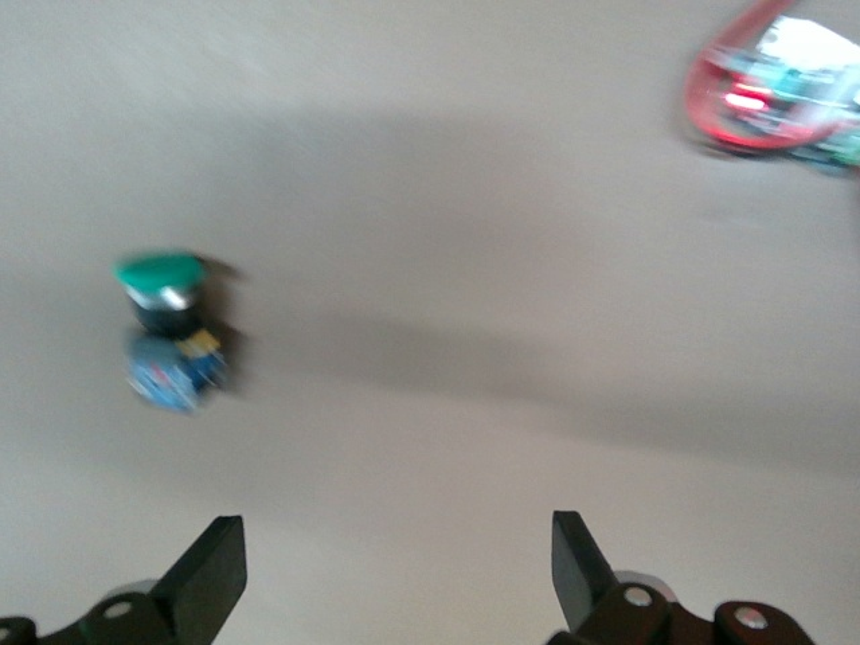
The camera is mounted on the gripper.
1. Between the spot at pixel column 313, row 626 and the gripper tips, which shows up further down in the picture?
The spot at pixel column 313, row 626
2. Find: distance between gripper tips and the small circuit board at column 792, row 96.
About 19.8cm
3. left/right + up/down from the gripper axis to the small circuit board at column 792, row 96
13.5cm right, then 14.1cm up
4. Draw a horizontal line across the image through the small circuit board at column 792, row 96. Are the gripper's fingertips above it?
No
